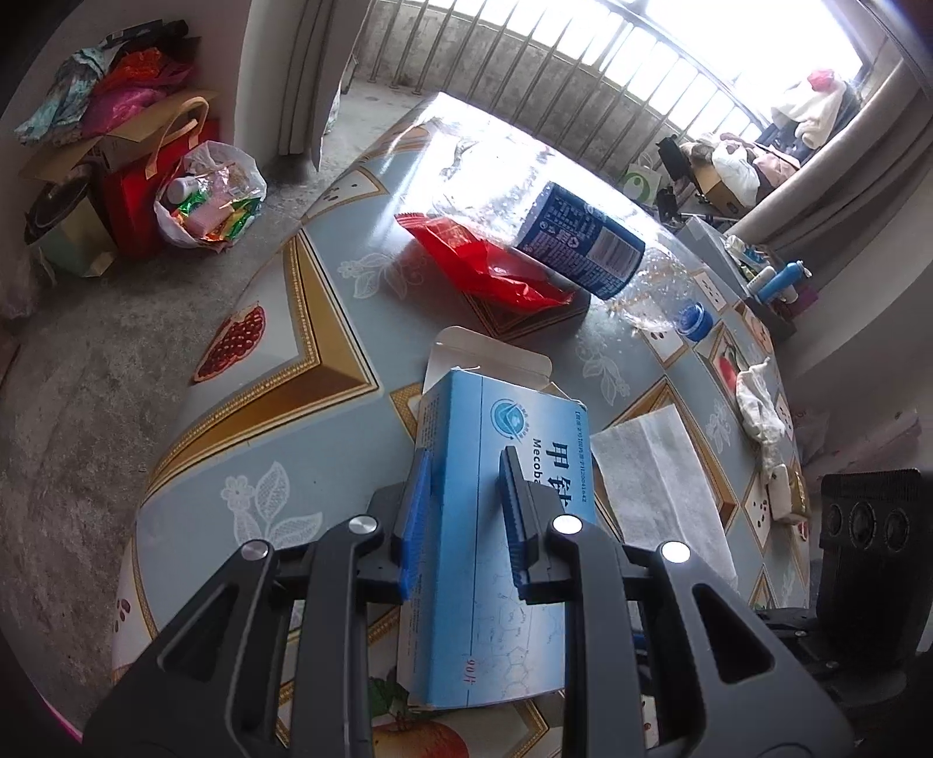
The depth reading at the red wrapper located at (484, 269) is 0.190 m.
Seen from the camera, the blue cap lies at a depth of 0.246 m.
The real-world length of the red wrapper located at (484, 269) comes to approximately 0.095 m.
